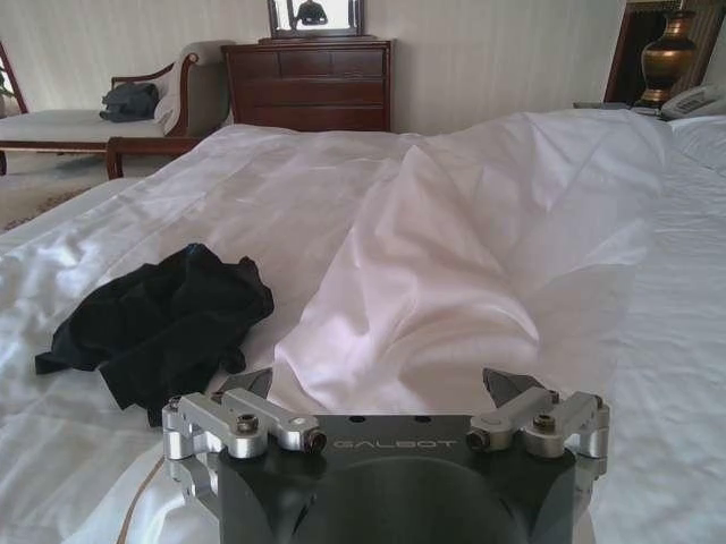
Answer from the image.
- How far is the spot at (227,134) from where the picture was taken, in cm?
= 161.8
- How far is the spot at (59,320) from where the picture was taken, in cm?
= 62.6
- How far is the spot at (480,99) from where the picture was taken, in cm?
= 338.4
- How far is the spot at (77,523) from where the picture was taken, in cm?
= 39.3
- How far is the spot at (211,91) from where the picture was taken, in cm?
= 316.2
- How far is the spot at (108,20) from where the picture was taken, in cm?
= 345.4
